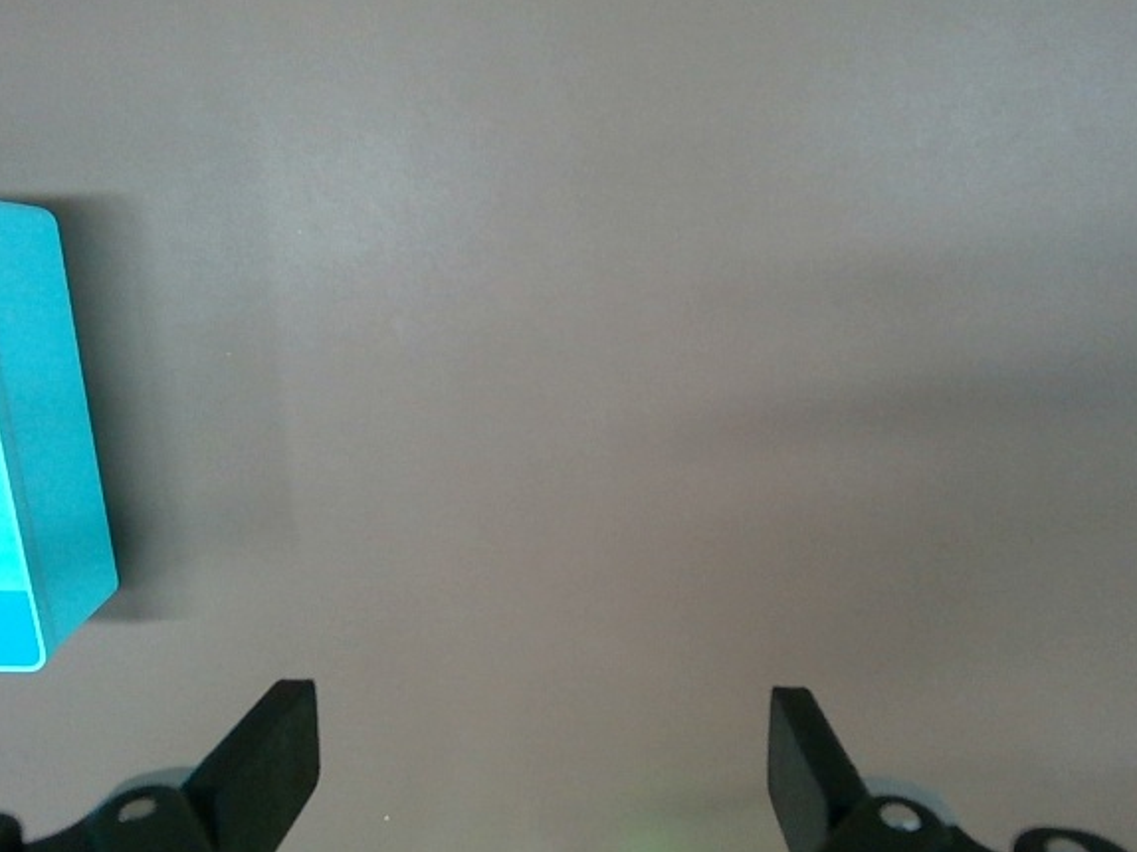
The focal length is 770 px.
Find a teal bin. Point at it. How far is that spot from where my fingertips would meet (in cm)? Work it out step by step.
Where the fingertips would meet: pixel (544, 730), depth ≈ 16.4 cm
Teal bin: pixel (34, 565), depth ≈ 51.6 cm
Ahead = object depth − fingertip depth = 51.6 − 16.4 = 35.2 cm
Right of the fingertips ≈ -36.8 cm
Down from the fingertips ≈ 2.3 cm
Total distance = √(ahead² + right² + down²) = √(35.2² + (-36.8)² + 2.3²) = 51.0 cm
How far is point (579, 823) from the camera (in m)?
0.674
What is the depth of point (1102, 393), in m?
0.565
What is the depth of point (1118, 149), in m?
0.520
